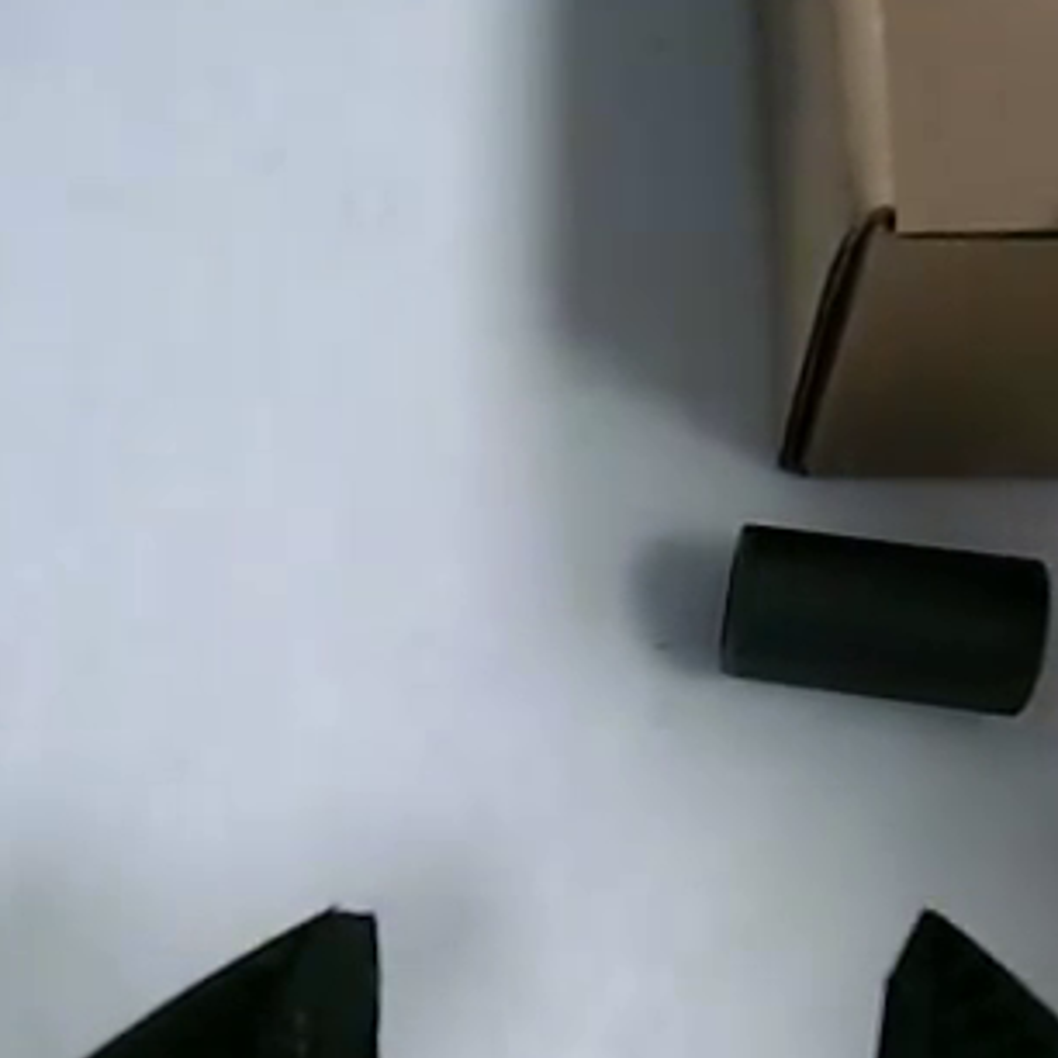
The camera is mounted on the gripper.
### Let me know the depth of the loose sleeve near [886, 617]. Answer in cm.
17.8

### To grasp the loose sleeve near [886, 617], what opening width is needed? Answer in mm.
18

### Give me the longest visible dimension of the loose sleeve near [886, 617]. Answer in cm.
3.6

